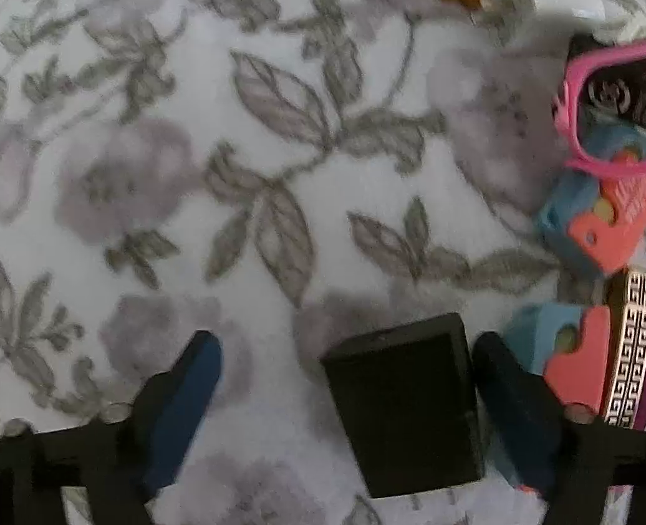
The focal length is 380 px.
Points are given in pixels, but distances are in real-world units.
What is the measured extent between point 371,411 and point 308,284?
5.1 cm

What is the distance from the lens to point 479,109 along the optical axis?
0.140 m

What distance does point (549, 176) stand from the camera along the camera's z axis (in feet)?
0.445

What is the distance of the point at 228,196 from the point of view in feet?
0.460

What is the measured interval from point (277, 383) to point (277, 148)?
0.087 metres

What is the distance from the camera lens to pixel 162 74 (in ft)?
0.486

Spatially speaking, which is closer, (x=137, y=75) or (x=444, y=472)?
(x=444, y=472)

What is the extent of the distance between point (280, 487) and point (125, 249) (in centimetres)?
11.0

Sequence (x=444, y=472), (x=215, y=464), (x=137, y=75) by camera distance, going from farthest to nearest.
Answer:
(x=137, y=75)
(x=215, y=464)
(x=444, y=472)

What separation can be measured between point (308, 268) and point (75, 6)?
0.709 feet

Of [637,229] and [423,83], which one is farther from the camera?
[423,83]

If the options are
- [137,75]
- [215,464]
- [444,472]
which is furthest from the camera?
[137,75]

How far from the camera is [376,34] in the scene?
0.146 m

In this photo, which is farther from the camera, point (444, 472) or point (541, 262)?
point (541, 262)

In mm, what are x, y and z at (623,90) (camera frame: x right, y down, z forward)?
(120, -67, 106)

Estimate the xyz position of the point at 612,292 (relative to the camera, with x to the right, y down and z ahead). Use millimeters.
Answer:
(117, 15, 123)

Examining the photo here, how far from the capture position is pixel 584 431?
63mm

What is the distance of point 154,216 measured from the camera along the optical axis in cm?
14.0

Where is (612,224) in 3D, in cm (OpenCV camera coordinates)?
(10.8, -1.2, 11.3)

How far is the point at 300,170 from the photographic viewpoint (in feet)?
0.460

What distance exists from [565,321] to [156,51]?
8.15 inches

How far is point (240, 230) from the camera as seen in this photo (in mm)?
138

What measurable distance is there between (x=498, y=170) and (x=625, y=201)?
5.5cm
